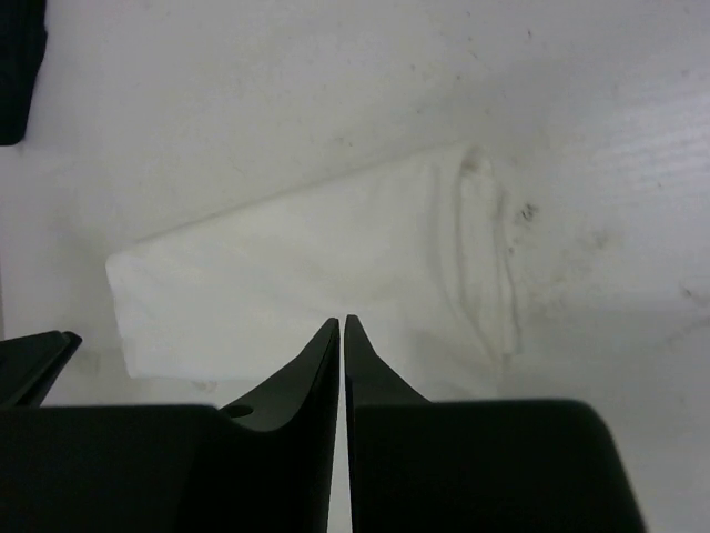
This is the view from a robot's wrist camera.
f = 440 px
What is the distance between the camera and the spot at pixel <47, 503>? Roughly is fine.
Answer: 3 centimeters
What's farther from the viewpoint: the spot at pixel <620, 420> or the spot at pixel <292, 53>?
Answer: the spot at pixel <292, 53>
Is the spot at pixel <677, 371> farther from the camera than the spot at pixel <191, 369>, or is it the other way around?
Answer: the spot at pixel <191, 369>
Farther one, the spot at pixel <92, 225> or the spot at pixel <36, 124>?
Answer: the spot at pixel <36, 124>
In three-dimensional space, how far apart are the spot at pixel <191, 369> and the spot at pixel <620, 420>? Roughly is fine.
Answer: 30 centimeters
